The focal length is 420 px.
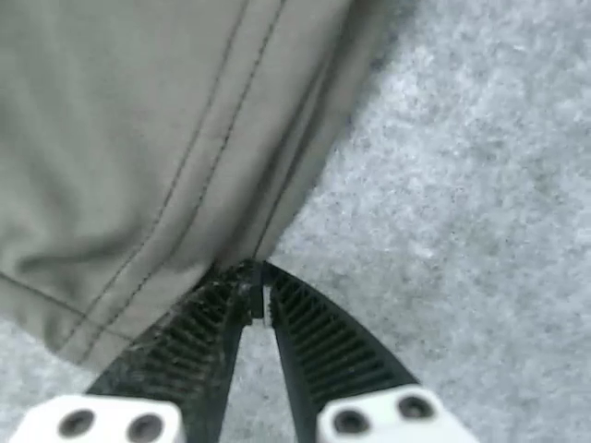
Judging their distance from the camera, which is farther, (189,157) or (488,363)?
(488,363)

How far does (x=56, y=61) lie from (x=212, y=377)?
0.09 metres

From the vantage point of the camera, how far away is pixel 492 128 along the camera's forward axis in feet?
0.40

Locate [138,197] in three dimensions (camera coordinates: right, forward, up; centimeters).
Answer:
(-4.1, 11.4, 0.5)

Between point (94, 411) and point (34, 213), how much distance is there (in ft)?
0.21

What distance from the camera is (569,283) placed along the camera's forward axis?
13.6 cm

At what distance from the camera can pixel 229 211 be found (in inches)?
4.58

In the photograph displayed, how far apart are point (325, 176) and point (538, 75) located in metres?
0.07

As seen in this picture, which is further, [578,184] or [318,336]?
[578,184]

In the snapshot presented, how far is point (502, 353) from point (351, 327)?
73mm

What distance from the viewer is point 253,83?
108mm

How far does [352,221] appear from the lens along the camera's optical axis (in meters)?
0.13

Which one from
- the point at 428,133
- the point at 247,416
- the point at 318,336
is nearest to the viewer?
the point at 318,336

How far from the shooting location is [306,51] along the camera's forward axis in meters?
0.10

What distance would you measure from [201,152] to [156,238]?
0.090 feet

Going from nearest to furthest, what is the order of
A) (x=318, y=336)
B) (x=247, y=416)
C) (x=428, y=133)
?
(x=318, y=336) < (x=428, y=133) < (x=247, y=416)

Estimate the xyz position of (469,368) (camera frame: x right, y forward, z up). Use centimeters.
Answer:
(6.1, 14.3, -5.2)

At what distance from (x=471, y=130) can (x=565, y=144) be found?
1.16 inches

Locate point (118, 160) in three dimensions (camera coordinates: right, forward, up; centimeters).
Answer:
(-4.6, 11.3, 1.5)

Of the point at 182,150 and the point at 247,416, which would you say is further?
the point at 247,416

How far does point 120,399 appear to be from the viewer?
0.256ft

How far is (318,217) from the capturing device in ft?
0.41

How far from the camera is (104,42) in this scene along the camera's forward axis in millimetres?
107
